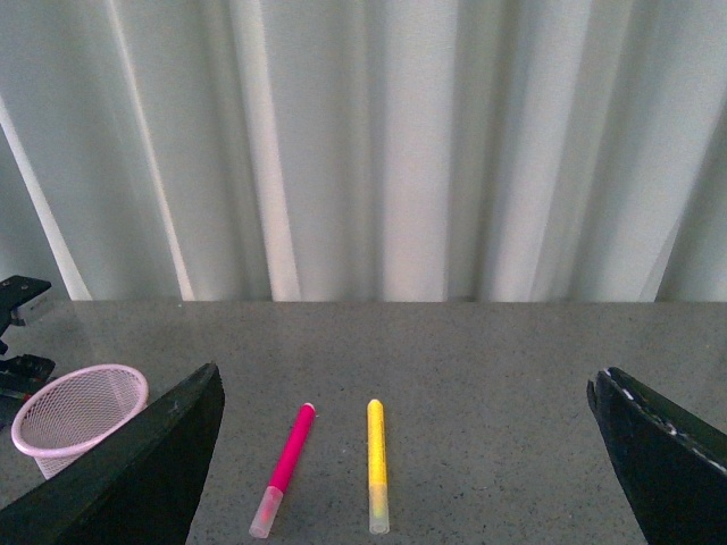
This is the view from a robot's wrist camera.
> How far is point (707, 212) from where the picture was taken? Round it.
61 cm.
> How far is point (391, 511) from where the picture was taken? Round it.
36 cm.
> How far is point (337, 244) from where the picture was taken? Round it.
63 cm.
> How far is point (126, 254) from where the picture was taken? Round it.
66 cm.
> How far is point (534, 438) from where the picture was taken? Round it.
43 cm.
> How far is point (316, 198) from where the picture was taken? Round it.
58 cm.
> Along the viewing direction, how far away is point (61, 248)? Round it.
60 cm.
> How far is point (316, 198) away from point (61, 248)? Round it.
35 cm.
